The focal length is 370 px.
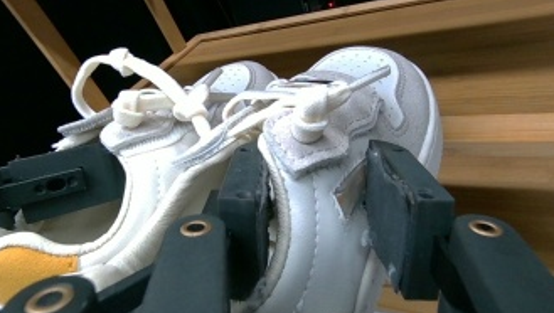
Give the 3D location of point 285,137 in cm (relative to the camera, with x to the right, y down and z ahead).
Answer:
(0.2, -0.5, 9.6)

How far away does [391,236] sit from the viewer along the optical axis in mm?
82

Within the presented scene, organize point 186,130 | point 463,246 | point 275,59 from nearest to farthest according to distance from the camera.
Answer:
1. point 463,246
2. point 186,130
3. point 275,59

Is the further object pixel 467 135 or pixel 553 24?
pixel 553 24

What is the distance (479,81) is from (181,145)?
17.6 cm

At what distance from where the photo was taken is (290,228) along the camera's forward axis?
89 millimetres

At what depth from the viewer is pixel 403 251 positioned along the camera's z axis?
7.6 cm

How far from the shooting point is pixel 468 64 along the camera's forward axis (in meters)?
0.225

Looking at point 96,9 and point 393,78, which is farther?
point 96,9

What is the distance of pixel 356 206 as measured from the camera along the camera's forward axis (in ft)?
0.320

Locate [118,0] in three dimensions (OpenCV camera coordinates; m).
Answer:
(-0.578, -0.571, 1.331)

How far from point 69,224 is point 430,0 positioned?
32.6 centimetres

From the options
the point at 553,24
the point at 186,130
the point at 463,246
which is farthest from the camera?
the point at 553,24

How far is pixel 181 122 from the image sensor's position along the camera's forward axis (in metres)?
0.138

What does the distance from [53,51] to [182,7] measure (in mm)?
1278

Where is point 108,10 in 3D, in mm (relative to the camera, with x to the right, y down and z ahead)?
(-605, -525, 1311)

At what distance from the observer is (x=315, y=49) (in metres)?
0.326

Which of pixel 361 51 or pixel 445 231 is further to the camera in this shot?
pixel 361 51

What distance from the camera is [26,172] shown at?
13.3cm

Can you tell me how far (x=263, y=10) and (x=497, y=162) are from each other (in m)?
1.468

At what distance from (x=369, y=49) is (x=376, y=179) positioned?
0.091 meters

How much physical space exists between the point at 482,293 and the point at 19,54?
1.258m

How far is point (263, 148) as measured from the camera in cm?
9.6
